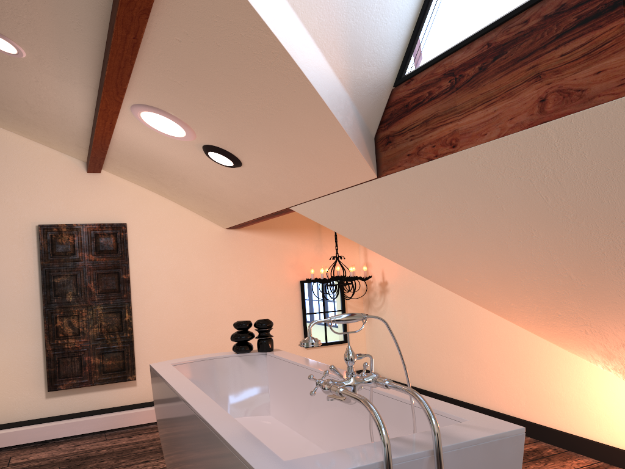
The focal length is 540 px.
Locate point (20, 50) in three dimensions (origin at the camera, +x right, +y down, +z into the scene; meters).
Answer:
(-1.37, -0.97, 2.55)

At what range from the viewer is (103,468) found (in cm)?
338

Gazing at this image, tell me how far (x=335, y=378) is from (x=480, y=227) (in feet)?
3.18

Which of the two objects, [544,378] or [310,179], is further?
[544,378]

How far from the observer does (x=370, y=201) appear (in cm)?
265

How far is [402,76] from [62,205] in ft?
10.2

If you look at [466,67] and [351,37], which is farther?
[351,37]

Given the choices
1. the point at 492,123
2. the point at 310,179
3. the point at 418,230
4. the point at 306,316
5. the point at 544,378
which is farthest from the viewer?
the point at 306,316

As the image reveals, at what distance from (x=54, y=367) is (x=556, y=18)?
4.04m

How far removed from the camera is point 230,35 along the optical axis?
6.05 ft

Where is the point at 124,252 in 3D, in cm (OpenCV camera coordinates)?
(-153, -3, 440)

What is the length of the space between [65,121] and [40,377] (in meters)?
2.00

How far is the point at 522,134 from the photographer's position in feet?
5.55

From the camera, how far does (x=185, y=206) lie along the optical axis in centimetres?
464

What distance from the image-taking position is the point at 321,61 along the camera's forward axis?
203 centimetres

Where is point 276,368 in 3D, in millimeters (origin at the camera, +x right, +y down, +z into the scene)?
(-218, 673, 3242)

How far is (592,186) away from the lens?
1635 mm

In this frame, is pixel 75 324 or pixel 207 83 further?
pixel 75 324

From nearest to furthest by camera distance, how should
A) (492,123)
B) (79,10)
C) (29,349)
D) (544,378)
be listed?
(492,123) < (79,10) < (544,378) < (29,349)

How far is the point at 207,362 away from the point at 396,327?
2.07 meters

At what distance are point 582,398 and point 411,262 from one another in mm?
1353

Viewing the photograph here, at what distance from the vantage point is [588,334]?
2161mm

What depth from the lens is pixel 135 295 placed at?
4.47 metres
